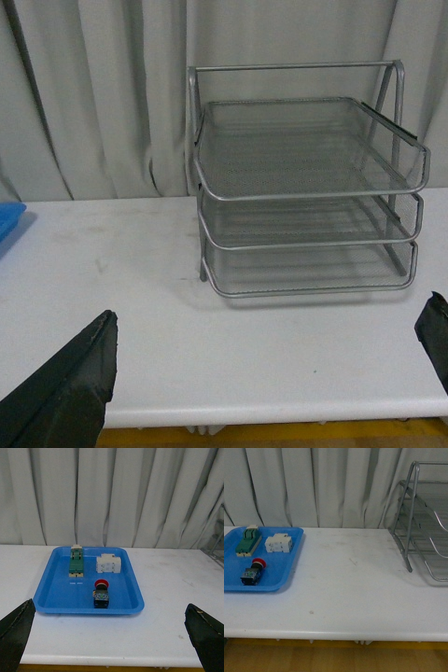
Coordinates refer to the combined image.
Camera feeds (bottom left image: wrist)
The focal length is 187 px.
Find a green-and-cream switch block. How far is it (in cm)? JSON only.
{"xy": [77, 561], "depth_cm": 58.3}
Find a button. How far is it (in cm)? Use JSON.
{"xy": [101, 594], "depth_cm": 44.8}
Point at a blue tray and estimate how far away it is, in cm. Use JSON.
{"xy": [53, 597], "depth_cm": 48.4}
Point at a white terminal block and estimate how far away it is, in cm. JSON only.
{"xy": [108, 564], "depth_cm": 57.0}
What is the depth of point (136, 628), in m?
0.404
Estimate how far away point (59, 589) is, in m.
0.513
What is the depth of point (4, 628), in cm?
7.5
